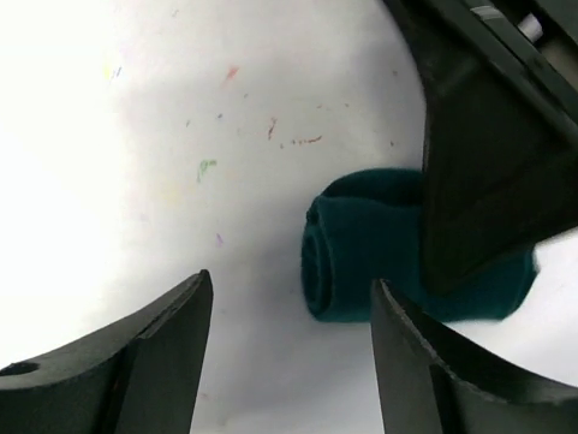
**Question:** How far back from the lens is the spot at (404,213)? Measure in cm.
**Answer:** 18.4cm.

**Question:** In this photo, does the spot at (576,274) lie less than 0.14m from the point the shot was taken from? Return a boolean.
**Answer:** False

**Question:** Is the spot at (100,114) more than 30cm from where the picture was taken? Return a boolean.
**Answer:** False

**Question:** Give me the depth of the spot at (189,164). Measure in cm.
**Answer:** 19.0cm.

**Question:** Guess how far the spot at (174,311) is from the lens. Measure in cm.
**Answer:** 11.1cm.

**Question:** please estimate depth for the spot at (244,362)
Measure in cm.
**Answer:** 19.8cm.

